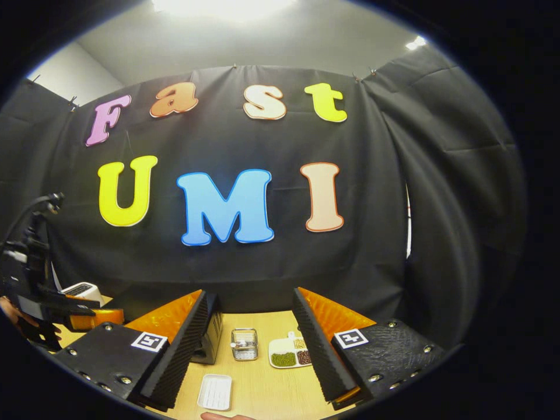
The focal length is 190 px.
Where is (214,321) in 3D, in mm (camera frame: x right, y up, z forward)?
(-171, -365, 420)

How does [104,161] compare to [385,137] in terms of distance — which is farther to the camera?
[385,137]

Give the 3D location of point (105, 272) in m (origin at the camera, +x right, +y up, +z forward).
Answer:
(-0.749, -0.320, 0.499)

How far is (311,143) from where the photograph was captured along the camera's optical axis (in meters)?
0.728

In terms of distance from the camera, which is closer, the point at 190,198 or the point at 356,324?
the point at 356,324

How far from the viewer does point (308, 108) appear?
0.739 m

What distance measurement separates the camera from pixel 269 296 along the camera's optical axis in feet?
2.210

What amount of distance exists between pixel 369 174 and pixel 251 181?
20.18 inches

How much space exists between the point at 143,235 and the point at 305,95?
1018 mm

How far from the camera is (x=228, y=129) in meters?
0.660

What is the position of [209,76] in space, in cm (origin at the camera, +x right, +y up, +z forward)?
(-30.2, 76.2, 64.2)

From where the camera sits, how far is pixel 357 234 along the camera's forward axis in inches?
29.21

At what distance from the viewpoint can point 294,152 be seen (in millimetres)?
711

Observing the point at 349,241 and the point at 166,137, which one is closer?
the point at 166,137

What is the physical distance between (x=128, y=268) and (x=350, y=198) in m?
0.989

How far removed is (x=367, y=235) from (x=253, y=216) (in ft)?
1.609

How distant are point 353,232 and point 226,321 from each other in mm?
652

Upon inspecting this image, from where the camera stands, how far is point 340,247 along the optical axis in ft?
2.397

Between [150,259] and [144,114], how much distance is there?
28.59 inches

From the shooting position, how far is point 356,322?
8.8 centimetres

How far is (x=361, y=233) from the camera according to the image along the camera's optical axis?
73.9cm
